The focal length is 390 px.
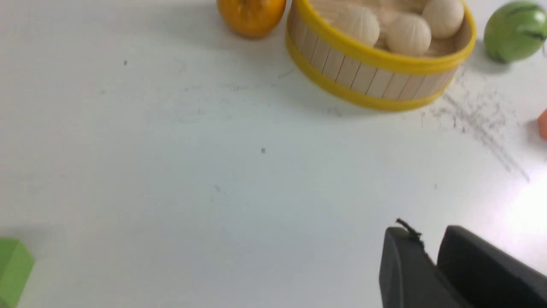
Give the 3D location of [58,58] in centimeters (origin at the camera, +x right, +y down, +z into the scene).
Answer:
(-22.4, -10.4, 40.1)

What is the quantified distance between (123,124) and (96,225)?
0.11 meters

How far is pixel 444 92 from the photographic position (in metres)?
0.48

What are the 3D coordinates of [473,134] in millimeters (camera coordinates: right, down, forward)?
(228, -28, 447)

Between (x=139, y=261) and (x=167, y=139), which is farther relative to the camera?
(x=167, y=139)

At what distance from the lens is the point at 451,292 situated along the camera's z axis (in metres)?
0.09

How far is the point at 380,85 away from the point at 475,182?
0.461 ft

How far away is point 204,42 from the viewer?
18.01 inches

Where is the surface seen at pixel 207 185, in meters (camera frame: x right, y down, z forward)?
(-0.061, 0.024, 0.343)

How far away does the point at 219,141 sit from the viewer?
0.38 m

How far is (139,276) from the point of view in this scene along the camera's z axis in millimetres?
286

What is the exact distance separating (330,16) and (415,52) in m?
0.11

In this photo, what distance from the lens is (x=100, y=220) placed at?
1.006 feet

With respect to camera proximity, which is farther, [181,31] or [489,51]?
[489,51]

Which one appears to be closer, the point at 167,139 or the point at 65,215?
the point at 65,215

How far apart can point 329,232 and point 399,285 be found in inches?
9.71

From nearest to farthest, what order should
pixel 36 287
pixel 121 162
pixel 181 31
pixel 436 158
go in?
pixel 36 287 < pixel 121 162 < pixel 436 158 < pixel 181 31

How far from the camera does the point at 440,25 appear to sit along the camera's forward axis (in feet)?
1.55

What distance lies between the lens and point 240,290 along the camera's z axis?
0.29 m

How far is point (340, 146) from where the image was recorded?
399 mm

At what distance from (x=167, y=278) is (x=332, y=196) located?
0.525ft

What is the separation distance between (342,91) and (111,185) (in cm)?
25.6

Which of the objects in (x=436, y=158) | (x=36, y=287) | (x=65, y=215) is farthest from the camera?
(x=436, y=158)
